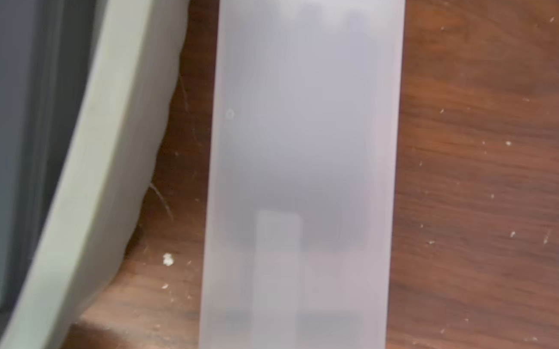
viewer distance to the surface at x=543, y=176:
0.138 m
depth at the surface at x=192, y=103:
0.133 m
Euclidean distance the surface at x=435, y=240 to the surface at x=192, y=103:
0.125 m
